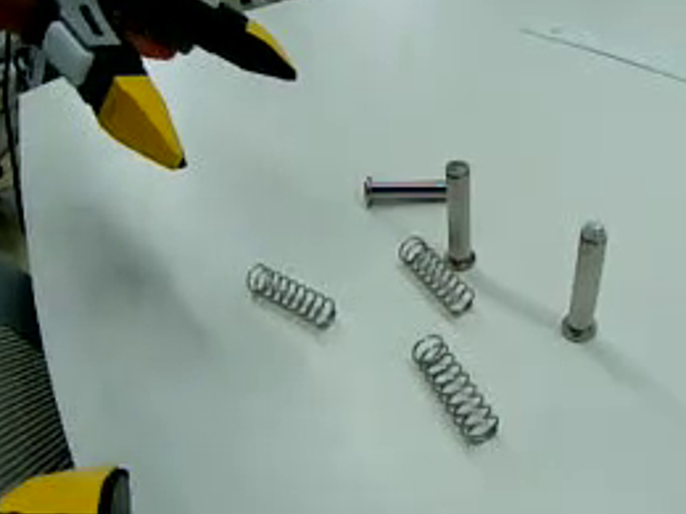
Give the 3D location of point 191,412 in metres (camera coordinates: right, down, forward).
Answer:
(-0.071, 0.071, 0.243)

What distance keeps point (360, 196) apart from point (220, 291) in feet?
0.374

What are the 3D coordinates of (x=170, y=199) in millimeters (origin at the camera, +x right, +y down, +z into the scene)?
(-129, -40, 396)

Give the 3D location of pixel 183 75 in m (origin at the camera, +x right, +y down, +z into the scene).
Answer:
(-0.200, -0.214, 0.630)

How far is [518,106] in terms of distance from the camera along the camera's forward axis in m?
0.440

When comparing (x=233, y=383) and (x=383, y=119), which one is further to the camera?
(x=383, y=119)

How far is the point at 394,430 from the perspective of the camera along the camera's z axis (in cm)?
22.0

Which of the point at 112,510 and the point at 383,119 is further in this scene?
the point at 383,119

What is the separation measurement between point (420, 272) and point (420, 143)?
0.151 metres

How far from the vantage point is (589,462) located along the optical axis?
0.190m

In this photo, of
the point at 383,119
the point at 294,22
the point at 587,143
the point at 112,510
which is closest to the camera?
the point at 112,510

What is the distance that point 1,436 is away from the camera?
0.258 m

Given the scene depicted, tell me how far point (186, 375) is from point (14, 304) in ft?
0.613

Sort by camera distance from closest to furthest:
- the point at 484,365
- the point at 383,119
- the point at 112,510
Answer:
the point at 112,510
the point at 484,365
the point at 383,119

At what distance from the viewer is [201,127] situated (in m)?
0.491

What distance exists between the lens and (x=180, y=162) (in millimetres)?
235

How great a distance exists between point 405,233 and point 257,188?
12.3 centimetres

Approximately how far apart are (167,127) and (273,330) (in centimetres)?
11.1

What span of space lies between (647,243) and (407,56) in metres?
0.372

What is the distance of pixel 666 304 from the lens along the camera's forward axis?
24.4 cm

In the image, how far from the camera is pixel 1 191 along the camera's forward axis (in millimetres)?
2063

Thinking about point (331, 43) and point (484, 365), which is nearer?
point (484, 365)

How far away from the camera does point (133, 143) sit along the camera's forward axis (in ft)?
0.752
